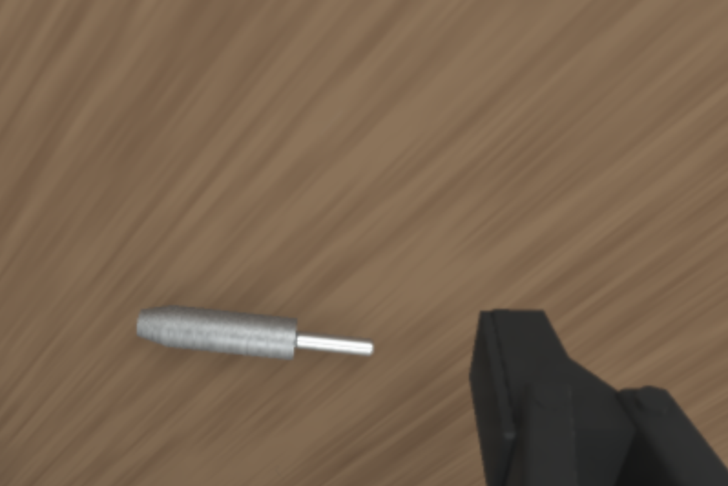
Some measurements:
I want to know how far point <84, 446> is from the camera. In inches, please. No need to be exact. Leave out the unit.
8

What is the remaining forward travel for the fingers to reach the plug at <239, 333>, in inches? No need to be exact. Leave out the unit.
1

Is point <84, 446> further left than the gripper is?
Yes.

